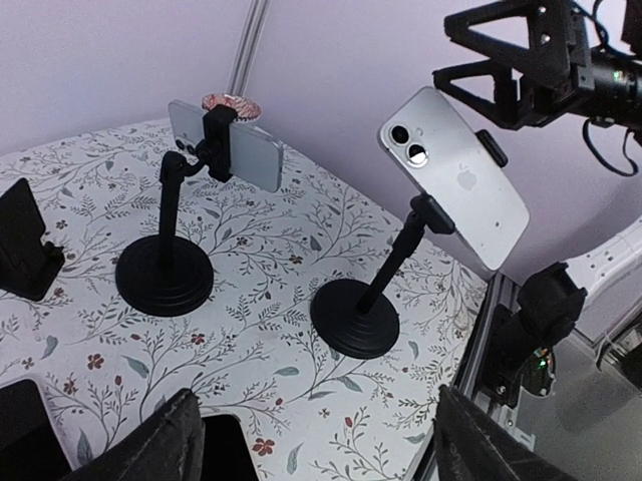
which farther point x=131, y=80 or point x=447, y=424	point x=131, y=80
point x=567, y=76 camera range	0.143 meters
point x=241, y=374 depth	0.301 meters
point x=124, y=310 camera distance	0.303 meters
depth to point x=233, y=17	0.643 meters
